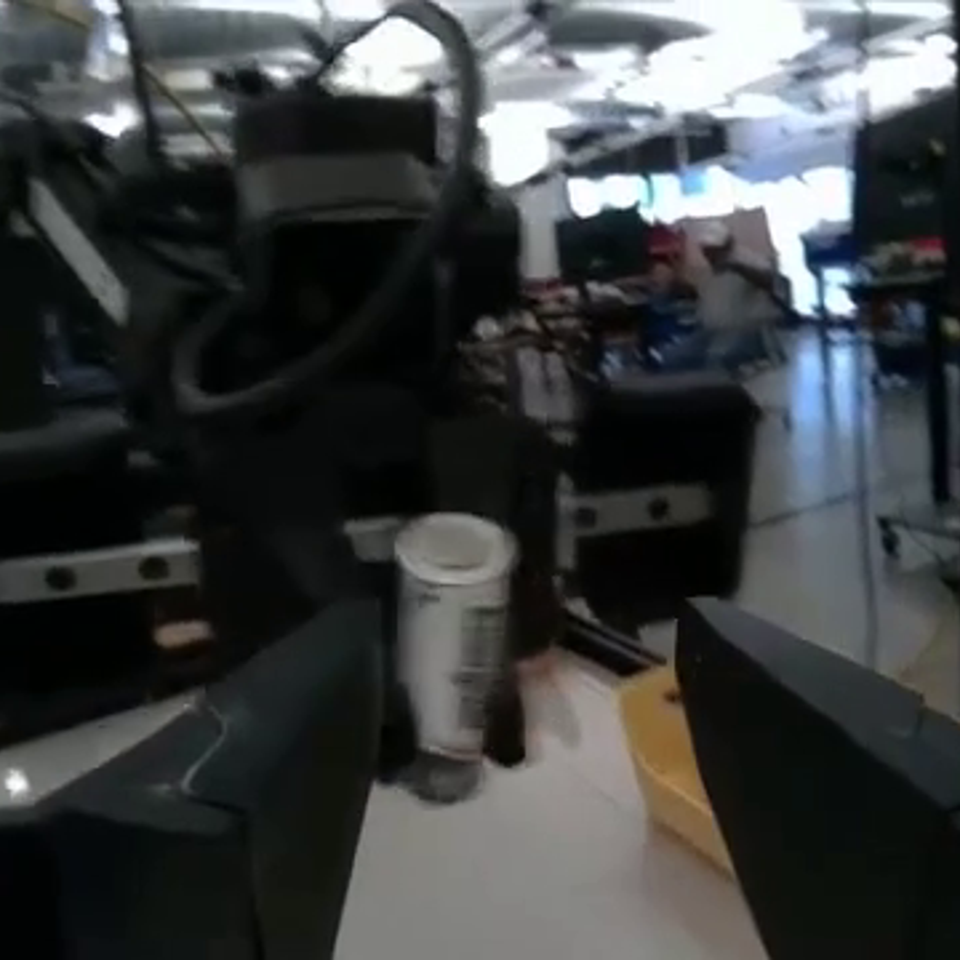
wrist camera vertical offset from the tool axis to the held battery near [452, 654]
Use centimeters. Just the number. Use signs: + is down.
+0.9
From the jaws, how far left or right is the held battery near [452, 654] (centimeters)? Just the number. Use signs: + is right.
-1.0
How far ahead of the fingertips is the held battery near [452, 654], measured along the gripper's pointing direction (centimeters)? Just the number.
0.9
